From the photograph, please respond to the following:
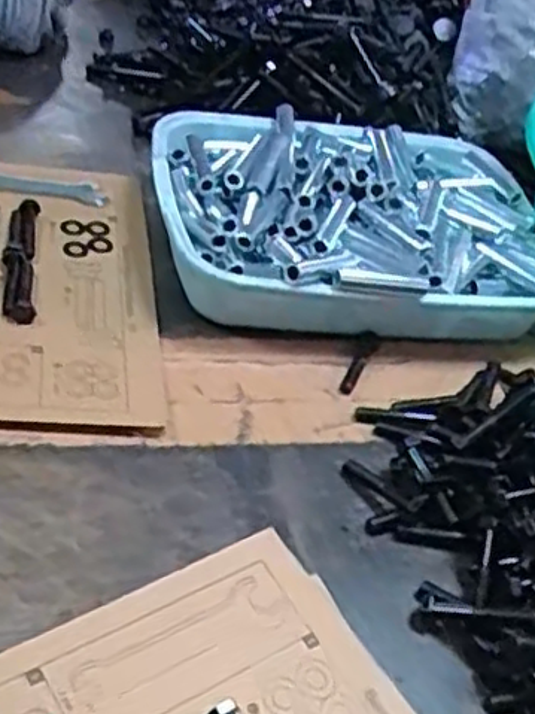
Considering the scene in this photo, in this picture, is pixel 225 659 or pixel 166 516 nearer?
pixel 225 659

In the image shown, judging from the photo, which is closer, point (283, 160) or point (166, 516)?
point (166, 516)

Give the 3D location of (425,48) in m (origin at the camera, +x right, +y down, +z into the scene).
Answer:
(0.165, -0.325, 0.979)

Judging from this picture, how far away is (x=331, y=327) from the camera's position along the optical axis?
2.233ft

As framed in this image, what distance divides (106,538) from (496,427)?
258mm

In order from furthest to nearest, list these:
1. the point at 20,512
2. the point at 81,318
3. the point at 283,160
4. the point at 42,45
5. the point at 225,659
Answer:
the point at 42,45 > the point at 283,160 > the point at 81,318 > the point at 20,512 > the point at 225,659

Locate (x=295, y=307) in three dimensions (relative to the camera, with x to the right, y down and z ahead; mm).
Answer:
(19, -35, 651)

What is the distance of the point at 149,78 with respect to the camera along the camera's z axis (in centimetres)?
91.6

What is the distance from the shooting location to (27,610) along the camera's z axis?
0.461 meters

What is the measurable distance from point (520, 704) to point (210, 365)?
11.34 inches

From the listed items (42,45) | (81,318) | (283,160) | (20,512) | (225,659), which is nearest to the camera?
(225,659)

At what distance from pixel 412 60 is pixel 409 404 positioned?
0.446 m

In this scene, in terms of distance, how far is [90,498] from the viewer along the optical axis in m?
0.527

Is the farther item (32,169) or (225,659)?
(32,169)

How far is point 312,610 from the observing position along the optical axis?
48.6 centimetres

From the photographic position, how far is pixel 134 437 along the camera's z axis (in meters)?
0.565

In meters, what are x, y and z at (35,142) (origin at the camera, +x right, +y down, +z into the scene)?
(-0.221, -0.204, 0.854)

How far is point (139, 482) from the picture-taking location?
1.783 feet

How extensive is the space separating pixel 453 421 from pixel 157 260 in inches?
10.11

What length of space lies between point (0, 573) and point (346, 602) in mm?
190

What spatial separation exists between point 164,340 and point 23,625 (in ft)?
0.811

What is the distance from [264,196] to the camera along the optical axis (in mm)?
706

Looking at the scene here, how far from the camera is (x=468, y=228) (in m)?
0.728
